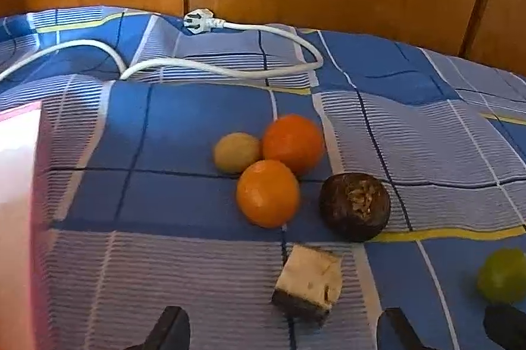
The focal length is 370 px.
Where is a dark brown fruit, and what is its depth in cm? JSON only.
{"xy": [352, 200], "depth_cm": 19.0}
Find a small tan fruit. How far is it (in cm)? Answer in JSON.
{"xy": [237, 152], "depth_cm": 21.4}
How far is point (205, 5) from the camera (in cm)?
37.9
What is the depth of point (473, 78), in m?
0.383
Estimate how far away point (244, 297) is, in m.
0.167
